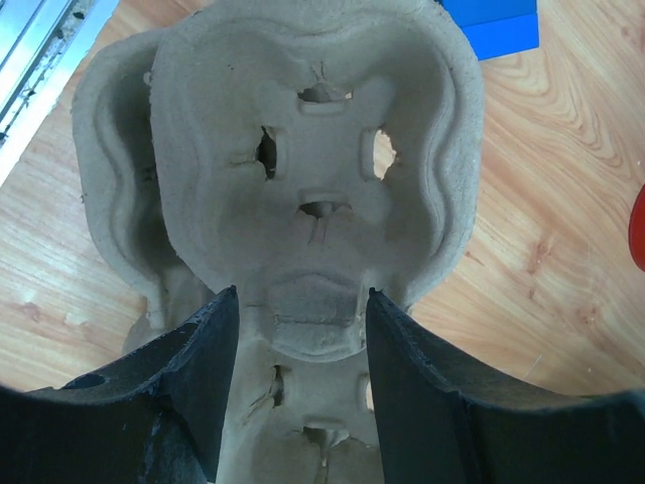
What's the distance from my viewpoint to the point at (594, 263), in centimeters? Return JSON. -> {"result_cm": 36.8}
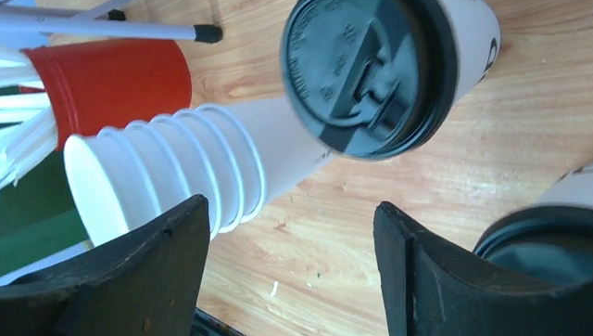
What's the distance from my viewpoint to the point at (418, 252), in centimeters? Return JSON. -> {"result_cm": 9.1}
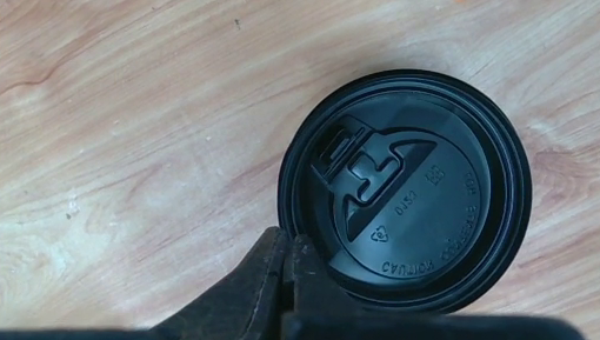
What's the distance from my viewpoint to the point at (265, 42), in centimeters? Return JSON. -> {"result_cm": 22.4}
